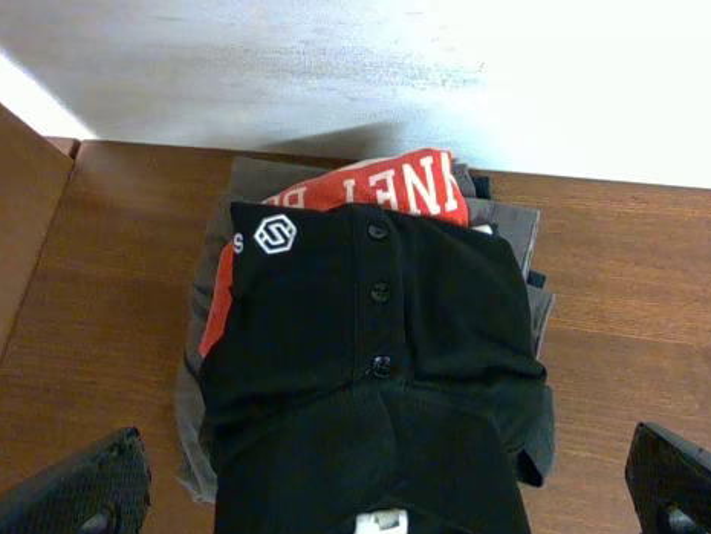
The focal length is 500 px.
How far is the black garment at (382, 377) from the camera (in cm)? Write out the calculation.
True size ≈ 19.9 cm
Edge pixels: (201, 376), (543, 378)
Apparent size = √((543 − 201)² + (378 − 376)²) = 342 px
Depth = focal length × true size / apparent size = 500 × 19.9 / 342 = 29.1 cm
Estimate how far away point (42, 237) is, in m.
0.492
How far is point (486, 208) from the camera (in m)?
0.402
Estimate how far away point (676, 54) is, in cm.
31.6
